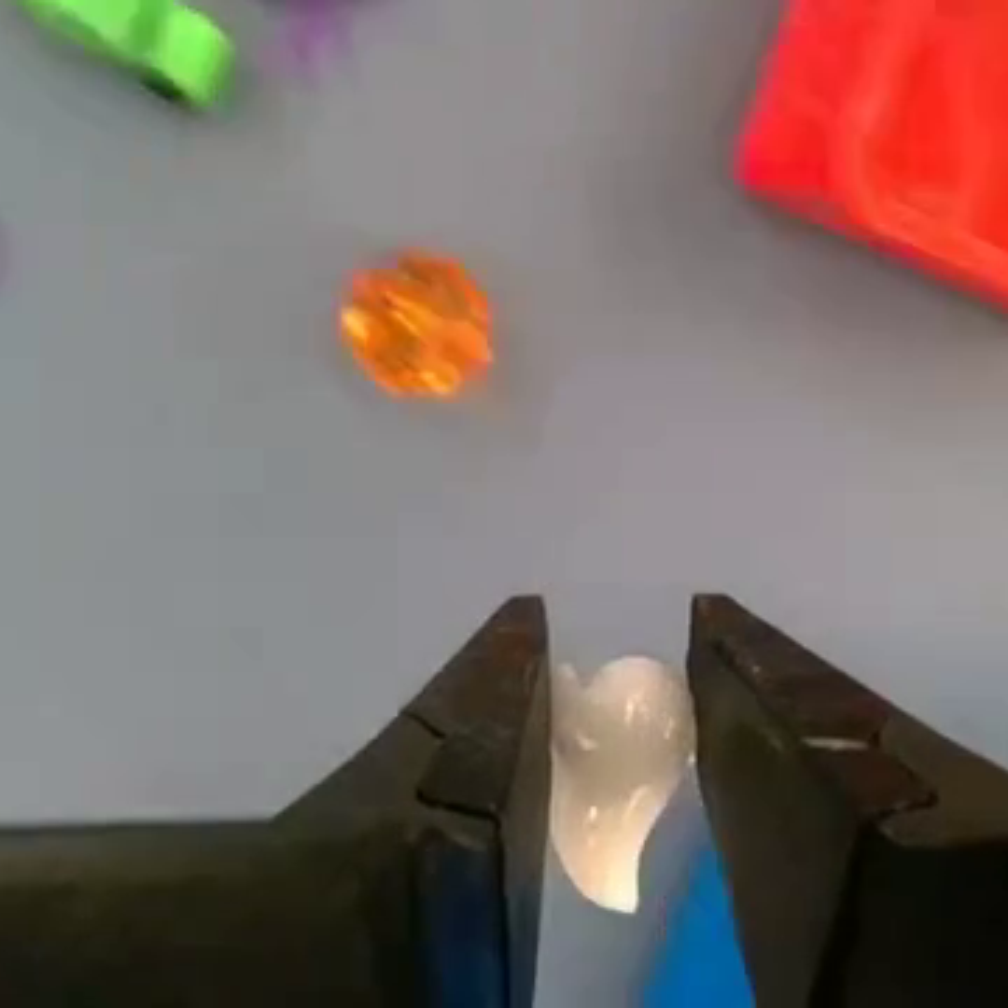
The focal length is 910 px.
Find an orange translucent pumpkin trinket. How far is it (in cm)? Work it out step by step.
Position in the image: (415, 306)
Edges: (343, 324), (488, 324)
Span in the image = 488 - 343 = 145 px
True span ~ 2.3 cm
Distance = focal length * true span / span in the image = 910 * 2.3 / 145 = 14.4 cm
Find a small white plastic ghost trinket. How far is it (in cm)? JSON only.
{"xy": [623, 718], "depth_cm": 9.6}
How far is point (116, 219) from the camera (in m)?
0.14
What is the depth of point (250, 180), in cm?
14.4
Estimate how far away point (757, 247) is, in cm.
16.9
